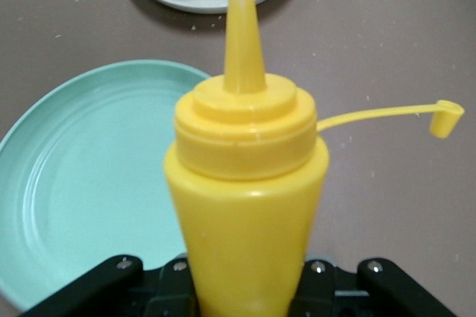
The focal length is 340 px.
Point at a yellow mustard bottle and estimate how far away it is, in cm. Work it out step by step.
Pixel: (247, 157)
Edge pixels: (176, 139), (325, 173)
Span in pixels = sqrt((325 - 176)**2 + (173 - 139)**2) = 153 px
Actual span ~ 3.6 cm
Depth = focal length * actual span / span in pixels = 340 * 3.6 / 153 = 8.0 cm
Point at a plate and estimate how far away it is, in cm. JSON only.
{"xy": [84, 199], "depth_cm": 25.8}
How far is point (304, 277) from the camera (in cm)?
10.3
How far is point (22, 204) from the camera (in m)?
0.25
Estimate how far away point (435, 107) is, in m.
0.31
